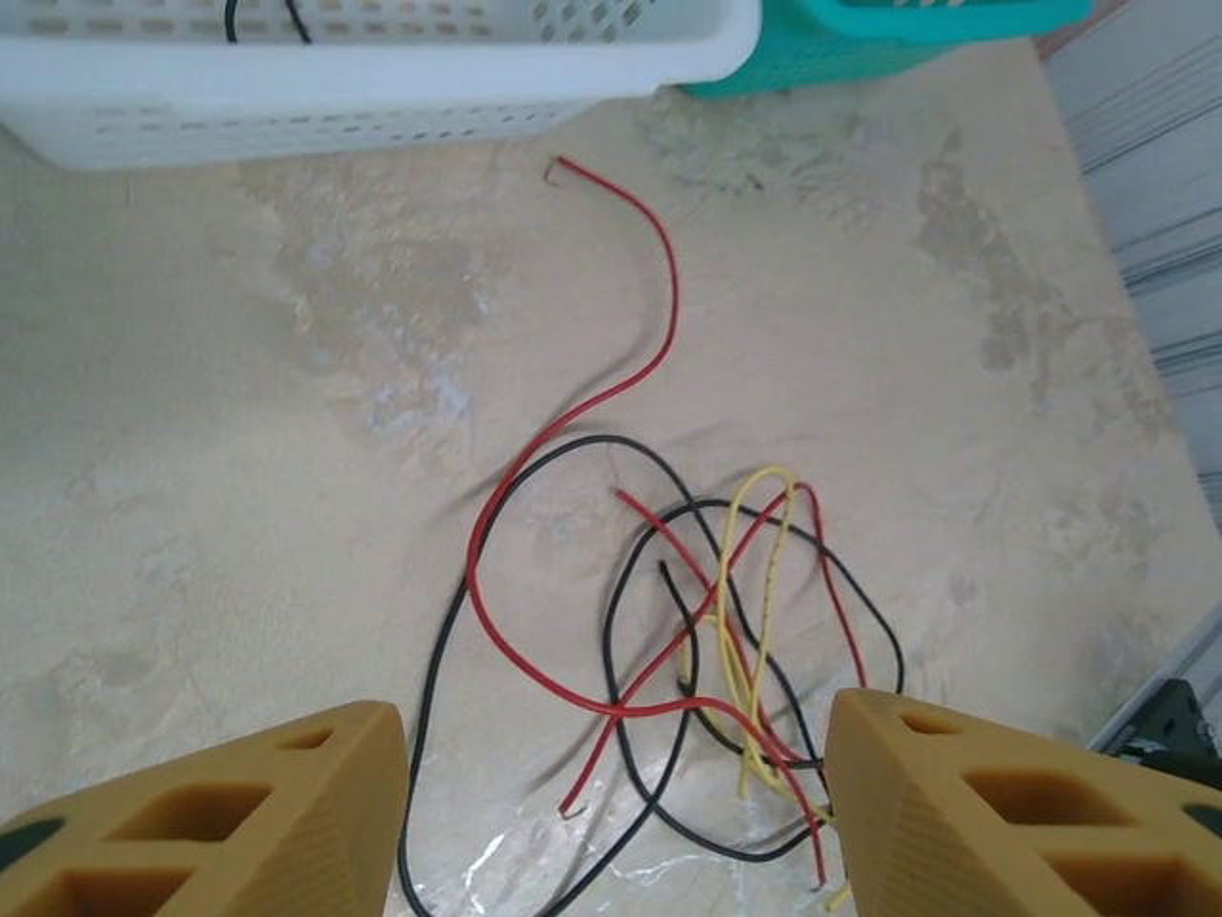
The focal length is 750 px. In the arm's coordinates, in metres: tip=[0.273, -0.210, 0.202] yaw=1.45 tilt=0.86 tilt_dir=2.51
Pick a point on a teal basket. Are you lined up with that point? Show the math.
Teal basket: pixel (812, 39)
Going straight down, the gripper lands at: (332, 681)
Offset right in the image: about 0.146 m
Offset up in the image: about 0.256 m
Image right, in the arm's axes = (cos(yaw), sin(yaw)) = (cos(1.45), sin(1.45)) = (0.121, 0.993)
Image up, in the arm's axes = (-sin(yaw), cos(yaw)) = (-0.993, 0.121)
Move = offset right * image right + offset up * image up = 0.146 * (0.121, 0.993) + 0.256 * (-0.993, 0.121) = (-0.237, 0.176) m
New position = tip + move = (0.273, -0.210) + (-0.237, 0.176) = (0.036, -0.034) m
Length of the move = sqrt((-0.237)^2 + 0.176^2) = 0.295 m
Lined up (within 0.02 m)? 0.295 >= 0.02, so no
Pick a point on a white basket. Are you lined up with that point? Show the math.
White basket: pixel (111, 85)
Going straight down, the gripper lands at: (332, 681)
Offset right in the image: about -0.078 m
Offset up in the image: about 0.125 m
Image right, in the arm's axes = (cos(yaw), sin(yaw)) = (cos(1.45), sin(1.45)) = (0.121, 0.993)
Image up, in the arm's axes = (-sin(yaw), cos(yaw)) = (-0.993, 0.121)
Move = offset right * image right + offset up * image up = -0.078 * (0.121, 0.993) + 0.125 * (-0.993, 0.121) = (-0.134, -0.062) m
New position = tip + move = (0.273, -0.210) + (-0.134, -0.062) = (0.139, -0.272) m
Length of the move = sqrt((-0.134)^2 + (-0.062)^2) = 0.148 m
Lined up (within 0.02 m)? 0.148 >= 0.02, so no
